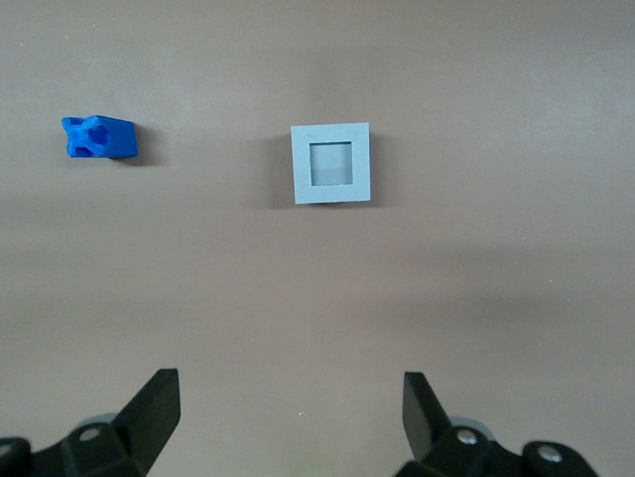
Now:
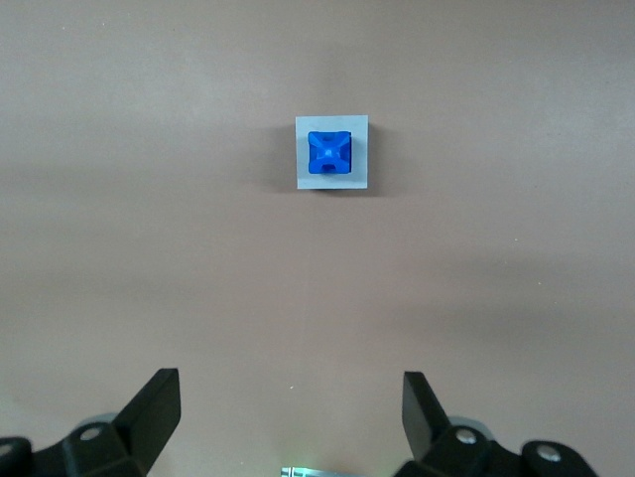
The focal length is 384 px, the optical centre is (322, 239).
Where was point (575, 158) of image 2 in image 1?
[578, 150]
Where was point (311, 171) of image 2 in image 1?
[313, 185]
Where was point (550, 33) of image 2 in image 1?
[544, 23]
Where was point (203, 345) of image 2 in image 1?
[203, 377]
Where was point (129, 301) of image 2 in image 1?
[117, 338]
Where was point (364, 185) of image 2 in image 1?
[367, 196]
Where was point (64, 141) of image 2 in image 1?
[31, 169]
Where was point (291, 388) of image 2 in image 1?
[301, 413]
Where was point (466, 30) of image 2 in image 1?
[459, 24]
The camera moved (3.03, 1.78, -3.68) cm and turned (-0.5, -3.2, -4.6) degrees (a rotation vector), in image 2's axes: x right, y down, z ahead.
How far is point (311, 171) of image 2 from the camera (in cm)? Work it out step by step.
Match in image 1: (313, 185)
Lens distortion: small
Corrected for the turn = (313, 185) rotated by (0.5, 3.2, 4.6) degrees = (339, 182)
Shift in x = 339 − 311 = 28 px
Pixels from centre = 339 − 322 = 17 px
Depth = (focal length × move right − pixels from centre × move ahead) ÷ shift = (384 × 3.03 − 17 × (-3.68)) ÷ 28 = (1163.52 − (-62.56)) ÷ 28 = 1226.08 ÷ 28 = 43.8 cm
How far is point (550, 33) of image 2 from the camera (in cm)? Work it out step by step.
Match in image 1: (544, 23)
Lens distortion: small
Corrected for the turn = (544, 23) rotated by (0.5, 3.2, 4.6) degrees = (593, 31)
Shift in x = 593 − 550 = 43 px
Pixels from centre = 593 − 322 = 271 px
Depth = (focal length × move right − pixels from centre × move ahead) ÷ shift = (384 × 3.03 − 271 × (-3.68)) ÷ 43 = (1163.52 − (-997.28)) ÷ 43 = 2160.8 ÷ 43 = 50.3 cm
